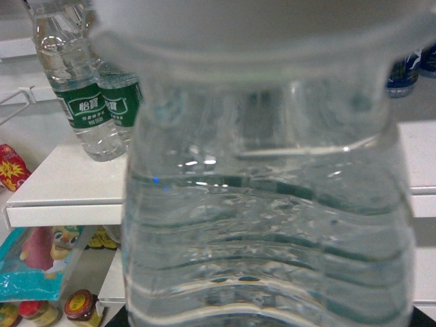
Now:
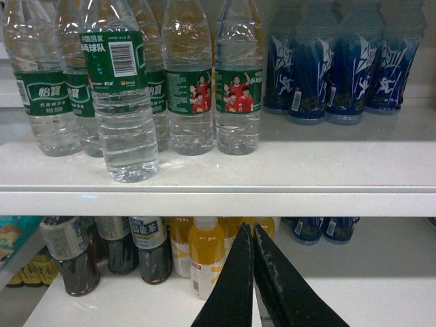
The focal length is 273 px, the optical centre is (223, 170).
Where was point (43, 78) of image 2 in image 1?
[81, 93]
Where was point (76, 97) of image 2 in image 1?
[114, 109]
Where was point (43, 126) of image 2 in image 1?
[88, 136]
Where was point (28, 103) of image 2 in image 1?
[72, 118]
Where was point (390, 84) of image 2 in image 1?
out of view
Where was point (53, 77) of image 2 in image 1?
[89, 90]
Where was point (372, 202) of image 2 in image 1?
[424, 201]
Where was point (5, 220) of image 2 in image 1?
hidden
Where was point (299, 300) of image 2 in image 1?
on the gripper
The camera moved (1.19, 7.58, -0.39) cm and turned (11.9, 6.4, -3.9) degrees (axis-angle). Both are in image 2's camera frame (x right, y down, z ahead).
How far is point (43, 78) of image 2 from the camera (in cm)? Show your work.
Match in image 1: (81, 93)
Lens distortion: small
Without the rotation = (81, 93) rotated by (-11.9, -6.4, 3.9) degrees = (51, 138)
Parallax in y = 138 - 78 = 60 px
Pixels from centre = 138 - 170 = -32 px
Depth = (focal length * move down - pixels from centre * move ahead) / parallax = (273 * 7.58 - (-32) * (-0.39)) / 60 = (2069.34 - 12.48) / 60 = 2056.86 / 60 = 34.3 cm
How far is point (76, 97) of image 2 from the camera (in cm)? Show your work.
Match in image 1: (114, 109)
Lens distortion: small
Without the rotation = (114, 109) rotated by (-11.9, -6.4, 3.9) degrees = (83, 157)
Parallax in y = 157 - 97 = 60 px
Pixels from centre = 157 - 170 = -13 px
Depth = (focal length * move down - pixels from centre * move ahead) / parallax = (273 * 7.58 - (-13) * (-0.39)) / 60 = (2069.34 - 5.07) / 60 = 2064.27 / 60 = 34.4 cm
